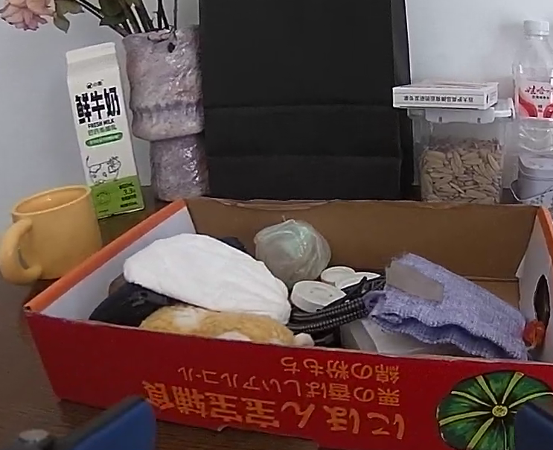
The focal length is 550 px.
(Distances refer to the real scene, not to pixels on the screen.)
Q: How far is the point at (493, 333) from the point at (306, 25)?
A: approximately 46.9 centimetres
Q: Find the depth of the point at (296, 247).
A: approximately 44.8 centimetres
Q: Which is at a greater distance from the camera, the point at (19, 123) or the point at (277, 18)?
A: the point at (19, 123)
Q: What is the depth separation between the point at (493, 333) and the point at (121, 270), the farther of the two?
A: approximately 14.8 centimetres
Q: I'd like to know the distance between the point at (19, 123) and the point at (480, 41).
A: approximately 83.1 centimetres
Q: Estimate the true distance between the point at (277, 18) and the point at (296, 247).
A: approximately 33.5 centimetres
Q: Please tell me the depth of the point at (306, 25) as seen from the camera.
A: approximately 63.3 centimetres
